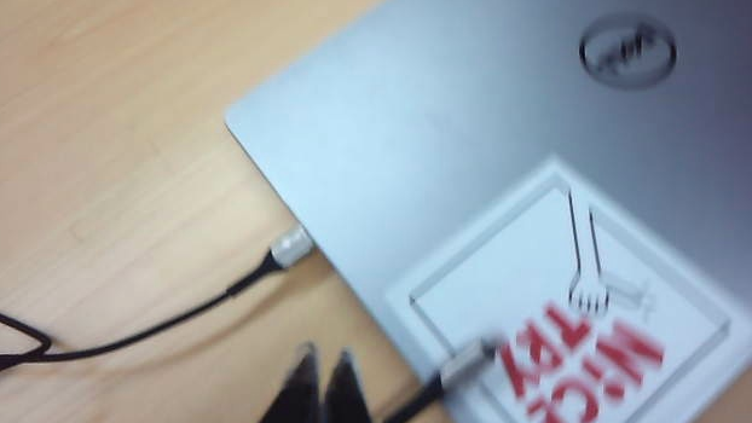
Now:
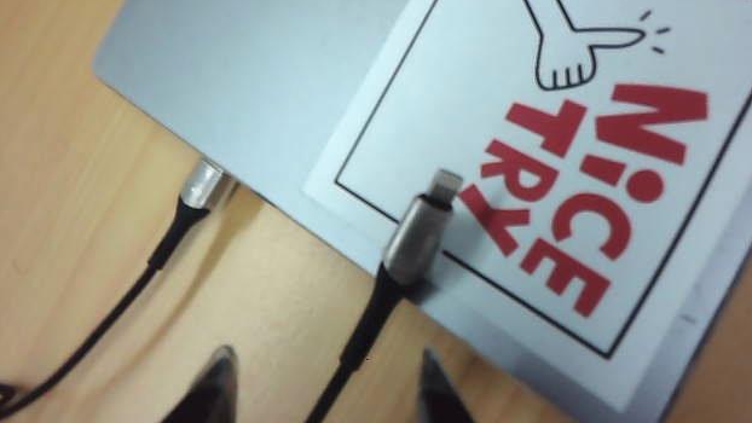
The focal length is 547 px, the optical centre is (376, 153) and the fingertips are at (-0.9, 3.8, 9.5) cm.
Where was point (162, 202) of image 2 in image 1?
[238, 239]
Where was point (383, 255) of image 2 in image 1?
[439, 370]
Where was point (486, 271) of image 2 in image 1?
[503, 404]
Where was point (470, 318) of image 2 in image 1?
out of view
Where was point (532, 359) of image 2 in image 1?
out of view
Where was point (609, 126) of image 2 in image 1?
[604, 344]
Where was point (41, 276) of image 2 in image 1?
[100, 250]
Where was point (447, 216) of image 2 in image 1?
[489, 362]
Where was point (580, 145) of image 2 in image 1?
[583, 349]
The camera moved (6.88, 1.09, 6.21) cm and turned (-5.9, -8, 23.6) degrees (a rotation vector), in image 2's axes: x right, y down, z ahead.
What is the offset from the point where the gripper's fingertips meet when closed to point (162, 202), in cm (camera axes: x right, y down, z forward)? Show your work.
Same point in image 1: (238, 239)
Lens distortion: small
Corrected for the turn = (238, 239) rotated by (5.9, 8, -23.6) degrees = (349, 213)
Disparity in x = 349 - 162 = 187 px
Pixels from centre = 349 - 376 = -27 px
Depth = (focal length · move right - pixels from centre · move ahead) / disparity = (547 · 6.88 - (-27) · 6.21) / 187 = (3763.36 - (-167.67)) / 187 = 3931.03 / 187 = 21.0 cm
Right of the camera = (x - centre x) · depth / focal length = (162 - 376) · 21.0 / 547 = -8.2 cm
Down from the camera = (y - centre y) · depth / focal length = (202 - 153) · 21.0 / 547 = 1.9 cm
Offset = (right, down, depth) - fingertips = (-8.2, 1.9, 21.0) - (-0.9, 3.8, 9.5) = (-7.3, -1.9, 11.5) cm
Would the fingertips close on that exact spot? no
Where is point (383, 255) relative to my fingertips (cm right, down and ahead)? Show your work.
Same point in image 1: (439, 370)
Lens distortion: small
Corrected for the turn = (439, 370) rotated by (5.9, 8, -23.6) degrees = (584, 257)
Disparity in x = 584 - 383 = 201 px
Pixels from centre = 584 - 376 = 208 px
Depth = (focal length · move right - pixels from centre · move ahead) / disparity = (547 · 6.88 - 208 · 6.21) / 201 = (3763.36 - 1291.68) / 201 = 2471.68 / 201 = 12.3 cm
Right of the camera = (x - centre x) · depth / focal length = (383 - 376) · 12.3 / 547 = 0.2 cm
Down from the camera = (y - centre y) · depth / focal length = (255 - 153) · 12.3 / 547 = 2.3 cm
Offset = (right, down, depth) - fingertips = (0.2, 2.3, 12.3) - (-0.9, 3.8, 9.5) = (1.1, -1.5, 2.8) cm
Would the fingertips close on that exact spot? no
